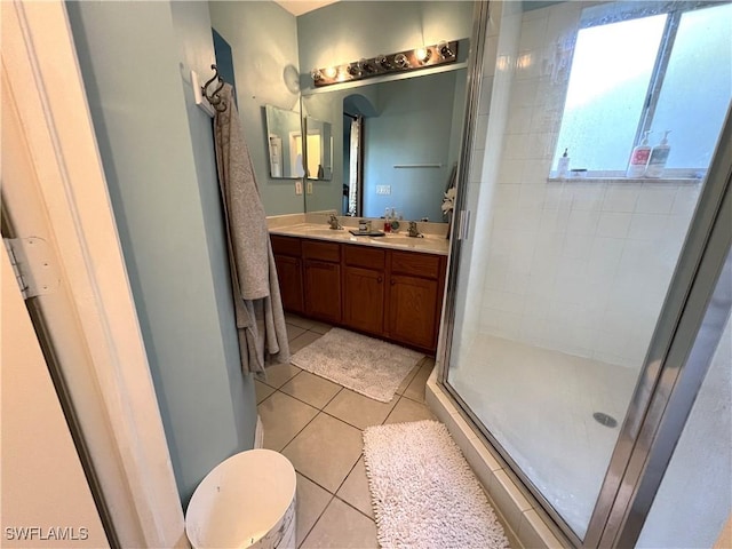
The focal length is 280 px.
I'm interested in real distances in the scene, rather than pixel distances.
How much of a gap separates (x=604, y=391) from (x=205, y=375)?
1859 mm

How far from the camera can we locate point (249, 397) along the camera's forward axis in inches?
50.9

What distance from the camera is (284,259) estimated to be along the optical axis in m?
2.42

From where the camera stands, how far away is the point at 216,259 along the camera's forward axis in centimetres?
85

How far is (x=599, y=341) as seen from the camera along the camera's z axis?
1.74 m

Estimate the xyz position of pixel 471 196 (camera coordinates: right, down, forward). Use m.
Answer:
(0.57, -0.42, 1.50)

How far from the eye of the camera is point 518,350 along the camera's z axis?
79.7 inches

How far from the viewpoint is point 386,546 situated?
0.95 meters

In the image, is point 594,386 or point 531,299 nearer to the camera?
point 594,386

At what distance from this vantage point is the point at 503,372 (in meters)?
1.79

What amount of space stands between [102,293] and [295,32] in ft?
9.32

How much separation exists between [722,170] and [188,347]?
1288 mm

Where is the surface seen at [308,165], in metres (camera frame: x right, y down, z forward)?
(-0.56, -1.06, 2.70)

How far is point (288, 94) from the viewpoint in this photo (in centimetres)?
247

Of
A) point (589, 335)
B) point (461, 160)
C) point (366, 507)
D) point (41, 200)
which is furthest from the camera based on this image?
point (589, 335)

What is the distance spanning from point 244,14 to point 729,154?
2713mm

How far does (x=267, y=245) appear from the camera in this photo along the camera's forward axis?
1022mm

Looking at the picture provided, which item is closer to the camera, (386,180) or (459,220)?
(459,220)

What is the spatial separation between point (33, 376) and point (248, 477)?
0.74m

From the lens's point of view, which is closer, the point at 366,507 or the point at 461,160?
the point at 366,507

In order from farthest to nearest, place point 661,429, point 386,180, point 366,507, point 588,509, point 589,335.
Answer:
point 386,180
point 589,335
point 366,507
point 588,509
point 661,429

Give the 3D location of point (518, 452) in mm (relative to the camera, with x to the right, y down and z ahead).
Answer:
(650, 757, 1182)

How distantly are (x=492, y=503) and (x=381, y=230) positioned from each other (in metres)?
1.94
